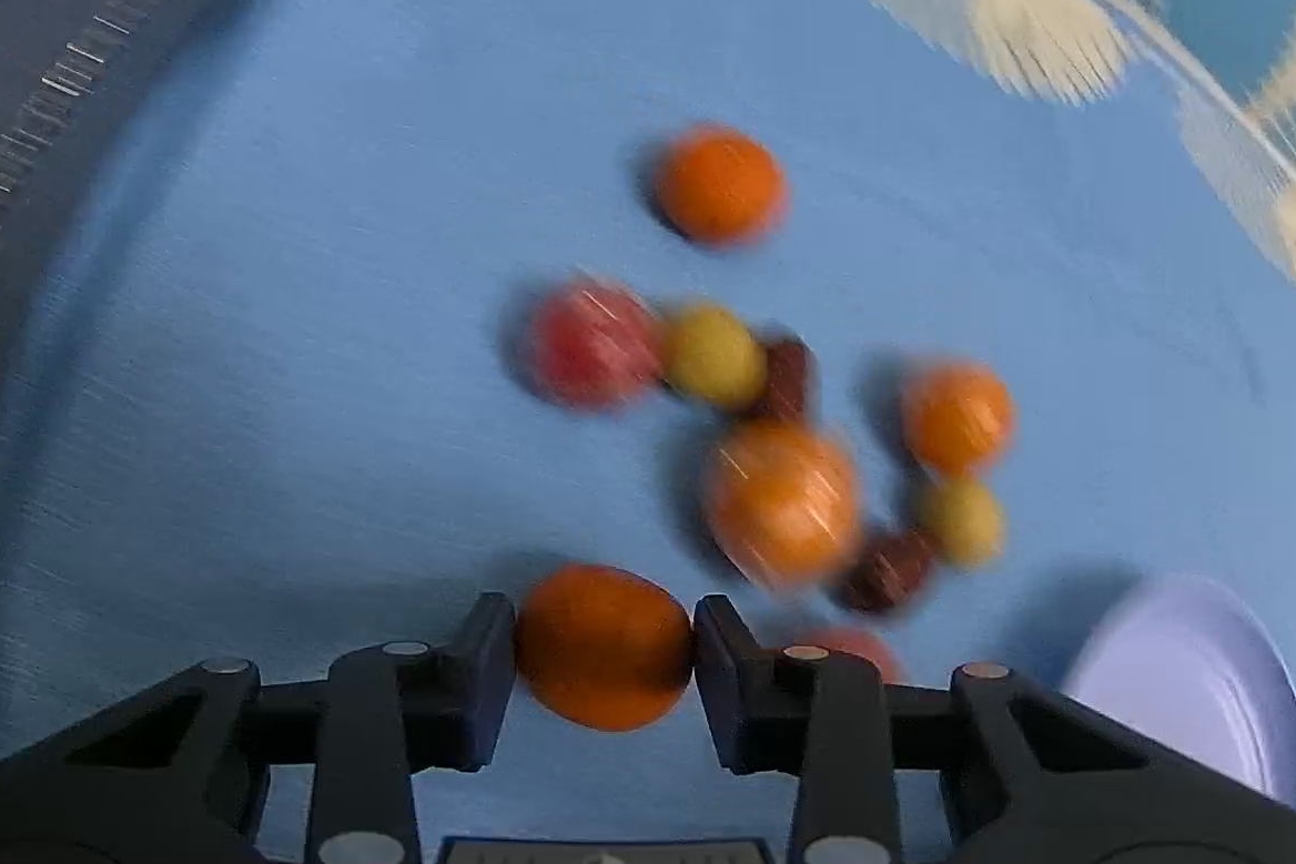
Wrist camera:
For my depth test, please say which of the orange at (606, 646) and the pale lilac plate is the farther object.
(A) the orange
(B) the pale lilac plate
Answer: B
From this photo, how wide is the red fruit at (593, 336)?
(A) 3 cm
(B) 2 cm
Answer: A
